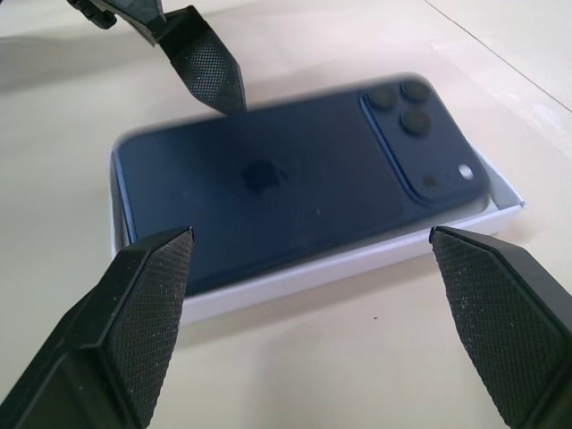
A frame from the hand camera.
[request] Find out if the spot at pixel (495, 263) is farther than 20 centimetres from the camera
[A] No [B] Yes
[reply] [A]
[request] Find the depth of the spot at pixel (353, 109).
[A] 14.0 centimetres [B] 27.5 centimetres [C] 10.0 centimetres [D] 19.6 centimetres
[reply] [D]
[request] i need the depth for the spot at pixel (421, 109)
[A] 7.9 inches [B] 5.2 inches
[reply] [A]
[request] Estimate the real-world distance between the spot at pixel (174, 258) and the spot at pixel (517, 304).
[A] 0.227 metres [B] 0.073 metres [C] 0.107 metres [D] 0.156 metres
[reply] [B]
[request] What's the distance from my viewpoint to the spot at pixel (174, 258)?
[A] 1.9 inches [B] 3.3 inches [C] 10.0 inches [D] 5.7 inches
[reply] [B]
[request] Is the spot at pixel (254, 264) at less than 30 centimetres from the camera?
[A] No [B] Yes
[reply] [B]
